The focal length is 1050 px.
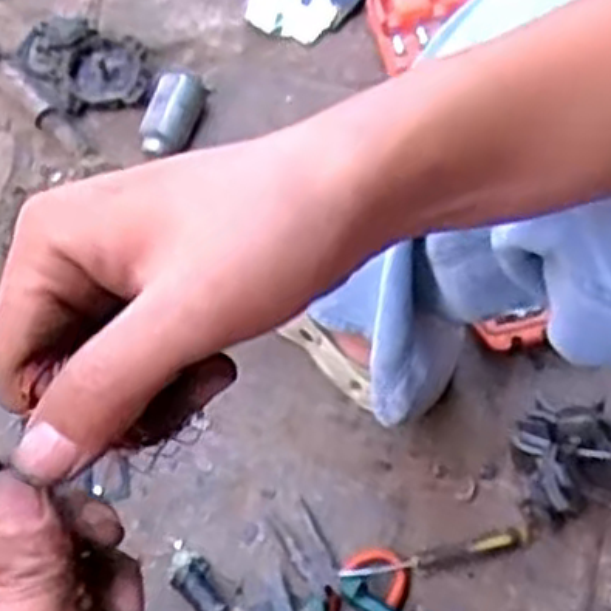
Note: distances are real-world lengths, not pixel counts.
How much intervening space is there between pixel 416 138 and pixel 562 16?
0.217ft

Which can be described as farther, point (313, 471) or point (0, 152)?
point (0, 152)

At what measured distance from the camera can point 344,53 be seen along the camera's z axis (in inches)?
37.67

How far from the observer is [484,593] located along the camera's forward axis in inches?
30.29

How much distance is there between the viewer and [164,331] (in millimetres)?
244

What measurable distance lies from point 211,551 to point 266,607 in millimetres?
63

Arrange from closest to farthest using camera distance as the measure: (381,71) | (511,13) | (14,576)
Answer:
(14,576), (511,13), (381,71)

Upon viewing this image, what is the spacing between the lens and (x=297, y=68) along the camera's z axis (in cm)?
95.4

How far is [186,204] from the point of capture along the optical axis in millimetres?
263

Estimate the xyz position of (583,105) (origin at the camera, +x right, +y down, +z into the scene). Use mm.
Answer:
(79, -57, 298)

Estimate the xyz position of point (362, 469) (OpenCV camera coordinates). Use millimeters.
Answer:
(44, 127, 808)

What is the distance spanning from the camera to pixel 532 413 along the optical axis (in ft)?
2.599

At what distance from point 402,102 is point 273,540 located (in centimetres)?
55.7

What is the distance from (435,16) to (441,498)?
436mm

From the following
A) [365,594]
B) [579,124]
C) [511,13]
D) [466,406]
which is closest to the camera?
[579,124]

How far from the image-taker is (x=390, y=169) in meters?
0.276

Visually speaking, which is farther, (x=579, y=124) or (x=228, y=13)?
(x=228, y=13)

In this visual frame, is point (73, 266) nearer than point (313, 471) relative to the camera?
Yes

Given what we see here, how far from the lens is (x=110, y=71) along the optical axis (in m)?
0.946

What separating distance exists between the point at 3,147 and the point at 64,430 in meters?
0.758

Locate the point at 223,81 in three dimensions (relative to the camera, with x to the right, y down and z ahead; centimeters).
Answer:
(-7.3, -20.1, 95.0)

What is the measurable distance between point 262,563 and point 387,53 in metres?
0.459

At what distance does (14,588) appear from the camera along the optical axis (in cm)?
25.8
